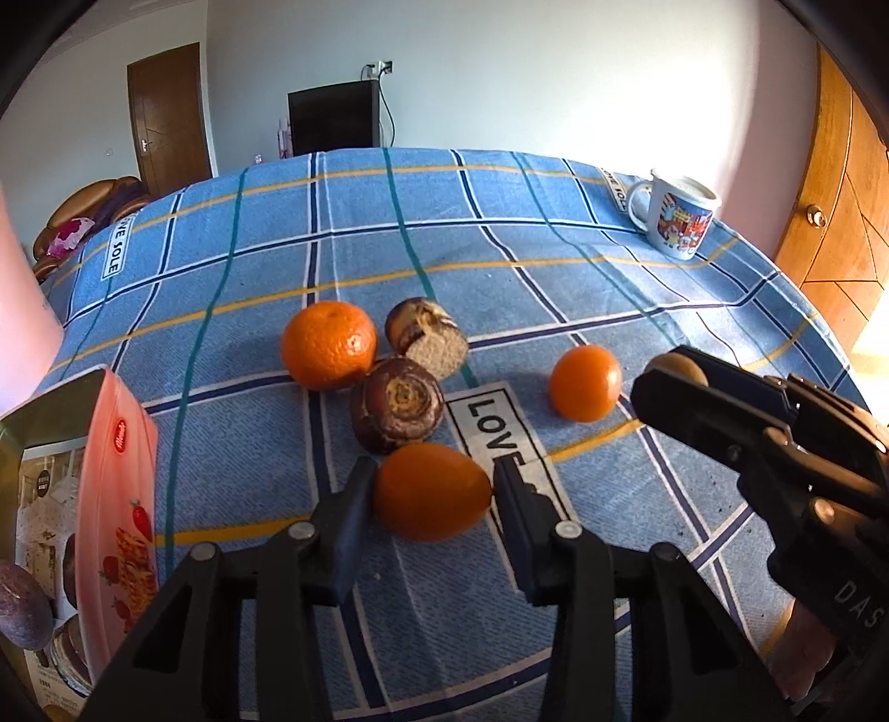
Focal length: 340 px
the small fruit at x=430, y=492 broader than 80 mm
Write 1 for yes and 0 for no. 0
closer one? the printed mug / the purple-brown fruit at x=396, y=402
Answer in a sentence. I'd say the purple-brown fruit.
